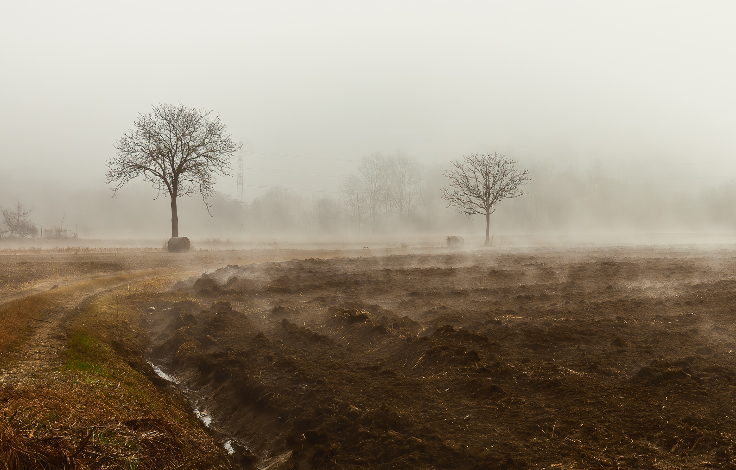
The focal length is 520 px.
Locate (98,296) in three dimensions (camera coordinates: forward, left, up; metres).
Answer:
(18.20, 9.81, -2.24)

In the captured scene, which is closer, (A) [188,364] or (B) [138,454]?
(B) [138,454]

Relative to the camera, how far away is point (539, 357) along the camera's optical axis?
10.1 metres

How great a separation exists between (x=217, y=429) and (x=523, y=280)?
17.2 metres

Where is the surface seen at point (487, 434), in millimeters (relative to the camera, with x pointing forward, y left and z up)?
(6861, -1544, -2605)

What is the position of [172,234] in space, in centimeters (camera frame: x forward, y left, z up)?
(4343, 1672, 3)

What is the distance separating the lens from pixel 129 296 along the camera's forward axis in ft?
61.8

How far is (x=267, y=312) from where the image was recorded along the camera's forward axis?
17.3 m

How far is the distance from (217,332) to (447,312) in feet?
21.6

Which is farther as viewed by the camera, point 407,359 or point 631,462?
point 407,359

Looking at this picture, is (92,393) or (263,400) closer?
(92,393)

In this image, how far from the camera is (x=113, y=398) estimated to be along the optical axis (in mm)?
7753

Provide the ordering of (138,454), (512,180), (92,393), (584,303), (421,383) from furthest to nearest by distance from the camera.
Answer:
(512,180), (584,303), (421,383), (92,393), (138,454)

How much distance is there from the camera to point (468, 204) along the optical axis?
57494 mm

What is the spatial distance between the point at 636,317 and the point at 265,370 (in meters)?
9.41

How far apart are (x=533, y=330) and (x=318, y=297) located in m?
9.28

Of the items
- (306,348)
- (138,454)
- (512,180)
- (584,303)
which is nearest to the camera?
(138,454)

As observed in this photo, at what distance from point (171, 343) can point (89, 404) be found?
291 inches

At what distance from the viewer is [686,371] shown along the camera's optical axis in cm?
855

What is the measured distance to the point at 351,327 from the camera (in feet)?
44.4

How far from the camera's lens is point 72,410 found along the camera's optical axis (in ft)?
19.6

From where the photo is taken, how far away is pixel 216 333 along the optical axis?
45.3ft

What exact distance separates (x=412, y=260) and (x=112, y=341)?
23611mm
